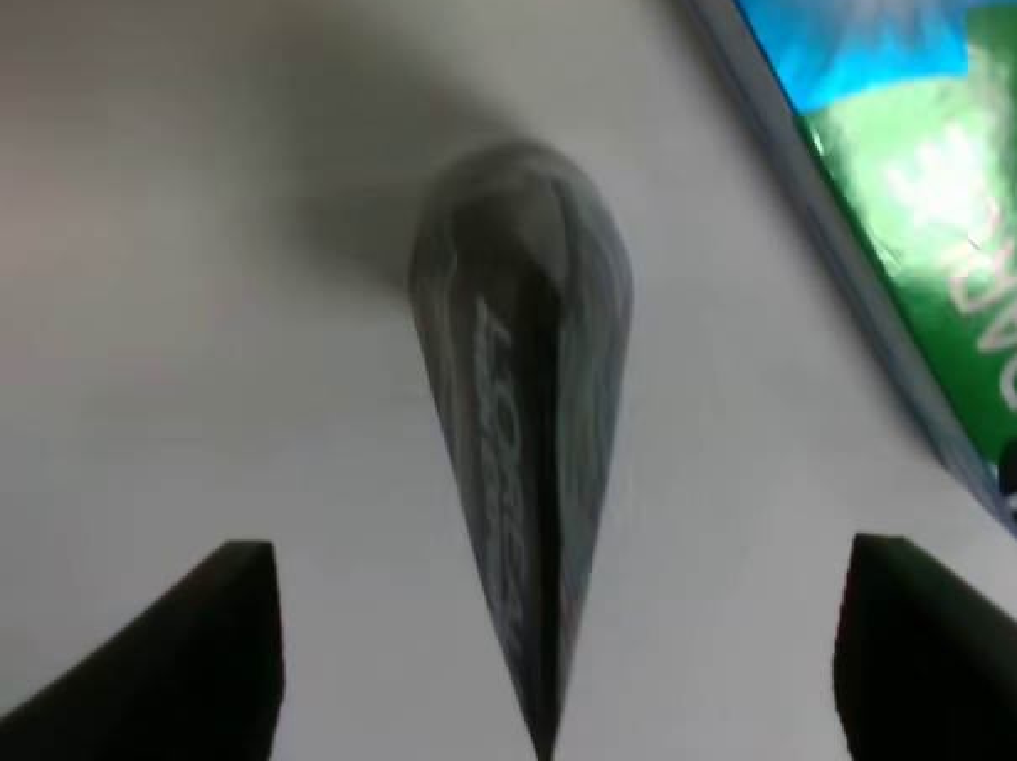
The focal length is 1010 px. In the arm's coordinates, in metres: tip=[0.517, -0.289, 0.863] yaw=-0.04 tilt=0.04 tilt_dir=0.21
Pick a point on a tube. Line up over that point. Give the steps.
Tube: pixel (530, 440)
Where the gripper would land: (564, 546)
Error right in the picture ≈ -0.004 m
Error up in the picture ≈ 0.016 m
Picture right, in the arm's axes = (cos(yaw), sin(yaw)) = (cos(-0.04), sin(-0.04)) = (0.999, -0.040)
Picture up, in the arm's axes = (-sin(yaw), cos(yaw)) = (0.040, 0.999)
Move = error right · picture right + error up · picture up = -0.004 · (0.999, -0.040) + 0.016 · (0.040, 0.999) = (-0.003, 0.016) m
New position = tip + move = (0.517, -0.289) + (-0.003, 0.016) = (0.514, -0.273) m
Distance to move = √((-0.003)² + 0.016²) = 0.016 m
Lined up before moving (within 0.02 m)? 0.016 < 0.02, so yes
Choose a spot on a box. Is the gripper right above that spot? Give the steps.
Box: pixel (906, 190)
Where the gripper would land: (564, 546)
Error right in the picture ≈ 0.074 m
Error up in the picture ≈ 0.029 m
Picture right, in the arm's axes = (cos(yaw), sin(yaw)) = (cos(-0.04), sin(-0.04)) = (0.999, -0.040)
Picture up, in the arm's axes = (-sin(yaw), cos(yaw)) = (0.040, 0.999)
Move = error right · picture right + error up · picture up = 0.074 · (0.999, -0.040) + 0.029 · (0.040, 0.999) = (0.075, 0.026) m
New position = tip + move = (0.517, -0.289) + (0.075, 0.026) = (0.592, -0.263) m
Distance to move = √(0.075² + 0.026²) = 0.079 m
Lined up (within 0.02 m)? 0.079 ≥ 0.02, so no
